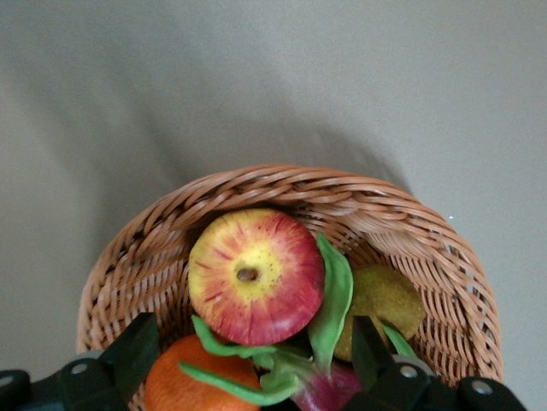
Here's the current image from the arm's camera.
Which way, up or down in the wrist camera picture, should the jaws move so they point straight at the apple located at [257, 265]? Answer: up
